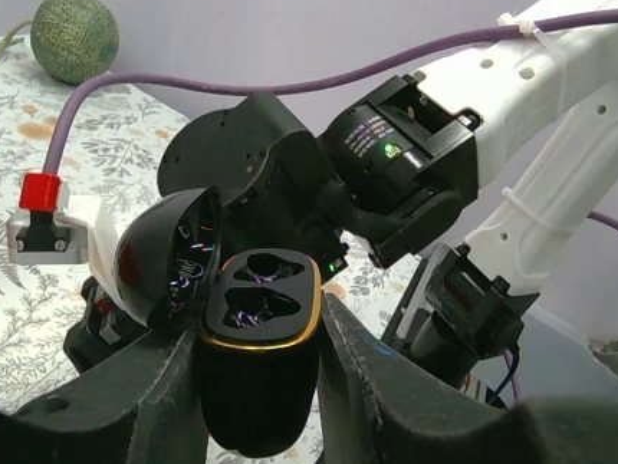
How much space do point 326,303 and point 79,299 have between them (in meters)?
0.401

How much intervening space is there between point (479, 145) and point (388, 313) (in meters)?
0.376

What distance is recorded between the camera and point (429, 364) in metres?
0.556

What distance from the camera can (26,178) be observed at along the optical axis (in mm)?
259

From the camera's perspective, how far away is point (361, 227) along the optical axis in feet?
0.952

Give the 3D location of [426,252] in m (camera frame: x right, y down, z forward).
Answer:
(0.166, 0.029, 0.816)

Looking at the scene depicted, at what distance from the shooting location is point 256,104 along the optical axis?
250 millimetres

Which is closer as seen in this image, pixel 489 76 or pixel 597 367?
pixel 489 76

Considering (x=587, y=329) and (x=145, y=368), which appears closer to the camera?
(x=145, y=368)

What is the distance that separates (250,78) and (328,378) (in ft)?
2.637

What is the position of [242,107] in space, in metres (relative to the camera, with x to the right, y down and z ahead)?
(-0.030, -0.056, 0.253)

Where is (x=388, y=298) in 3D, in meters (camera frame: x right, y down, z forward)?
(0.094, 0.079, 0.679)

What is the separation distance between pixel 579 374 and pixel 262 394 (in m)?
0.717

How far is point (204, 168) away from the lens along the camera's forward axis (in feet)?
0.800

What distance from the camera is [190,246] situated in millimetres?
116

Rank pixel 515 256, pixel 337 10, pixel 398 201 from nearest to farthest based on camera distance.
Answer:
pixel 398 201, pixel 515 256, pixel 337 10

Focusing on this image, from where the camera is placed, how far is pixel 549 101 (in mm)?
326

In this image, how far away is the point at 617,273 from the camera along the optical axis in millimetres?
768

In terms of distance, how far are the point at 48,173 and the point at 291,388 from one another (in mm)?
202

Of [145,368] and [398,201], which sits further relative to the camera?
[398,201]

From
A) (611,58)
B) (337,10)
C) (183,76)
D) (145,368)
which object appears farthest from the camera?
(183,76)

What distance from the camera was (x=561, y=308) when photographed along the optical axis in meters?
0.813

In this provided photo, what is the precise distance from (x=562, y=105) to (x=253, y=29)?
57.3cm
